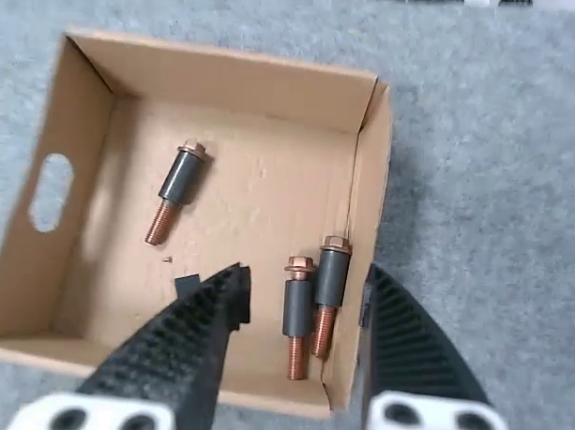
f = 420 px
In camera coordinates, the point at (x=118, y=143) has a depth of 29.2 centimeters.
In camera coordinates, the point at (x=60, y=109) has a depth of 25.3 centimeters.
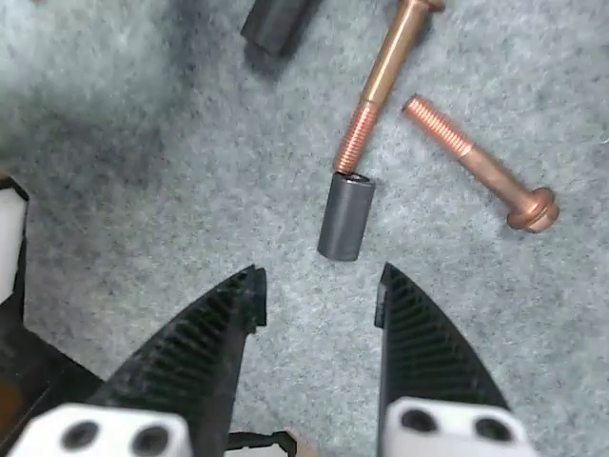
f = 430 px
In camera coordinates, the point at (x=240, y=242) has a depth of 19.1 centimeters.
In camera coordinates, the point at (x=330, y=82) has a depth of 16.8 centimeters.
